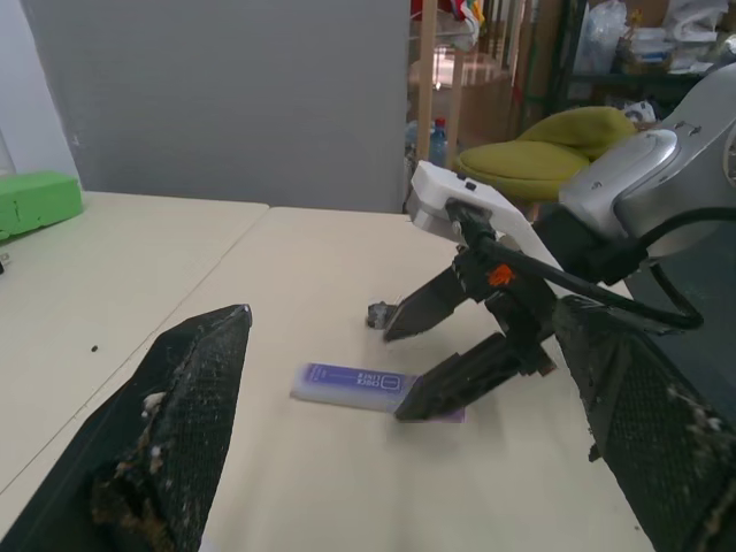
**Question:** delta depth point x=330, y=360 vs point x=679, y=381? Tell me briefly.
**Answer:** Subtracting the depth of point x=679, y=381 from that of point x=330, y=360 gives 27.9 cm.

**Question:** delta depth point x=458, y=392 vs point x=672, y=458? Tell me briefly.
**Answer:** Subtracting the depth of point x=672, y=458 from that of point x=458, y=392 gives 18.2 cm.

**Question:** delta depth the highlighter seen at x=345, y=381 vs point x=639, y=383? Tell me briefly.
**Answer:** Subtracting the depth of point x=639, y=383 from that of the highlighter seen at x=345, y=381 gives 23.3 cm.

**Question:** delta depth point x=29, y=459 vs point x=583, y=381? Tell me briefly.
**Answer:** Subtracting the depth of point x=583, y=381 from that of point x=29, y=459 gives 18.4 cm.

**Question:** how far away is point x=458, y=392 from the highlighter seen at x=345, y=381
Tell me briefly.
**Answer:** The distance from the highlighter seen at x=345, y=381 to point x=458, y=392 is 8.7 cm.

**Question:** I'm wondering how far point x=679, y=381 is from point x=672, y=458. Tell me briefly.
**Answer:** Measured in 3D, the distance from point x=672, y=458 to point x=679, y=381 is 1.1 cm.

